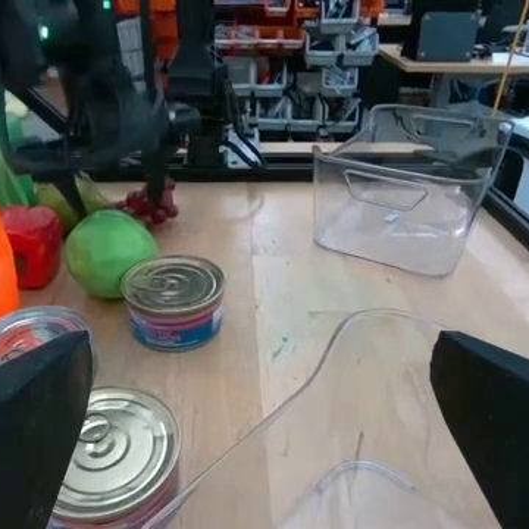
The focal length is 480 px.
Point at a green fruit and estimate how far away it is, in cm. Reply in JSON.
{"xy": [109, 244], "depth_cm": 41.1}
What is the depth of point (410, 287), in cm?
46.0
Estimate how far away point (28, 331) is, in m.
0.363
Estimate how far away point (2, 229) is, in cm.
38.4
